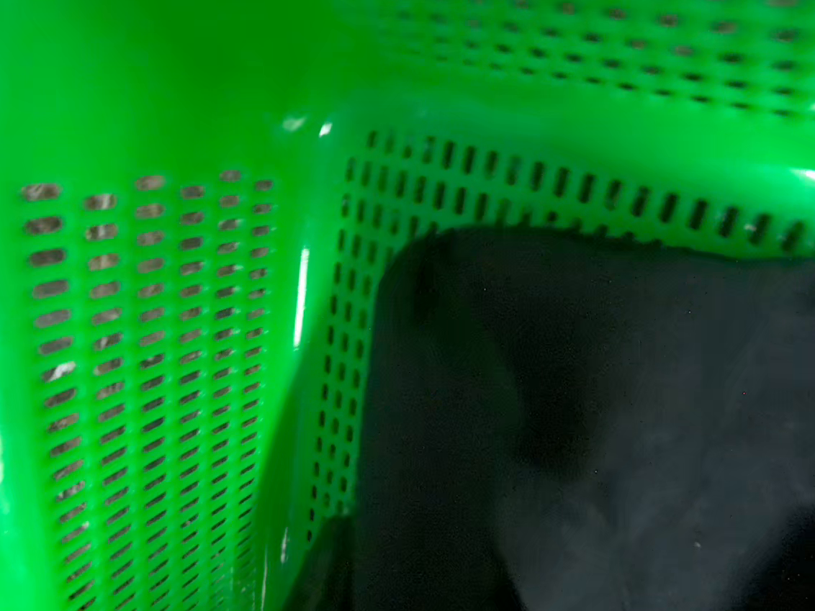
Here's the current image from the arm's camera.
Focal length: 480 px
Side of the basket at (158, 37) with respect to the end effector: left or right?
Looks like left.
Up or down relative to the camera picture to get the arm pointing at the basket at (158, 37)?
Up, in the image.
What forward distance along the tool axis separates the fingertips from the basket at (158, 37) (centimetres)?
About 4.5 cm, forward only.
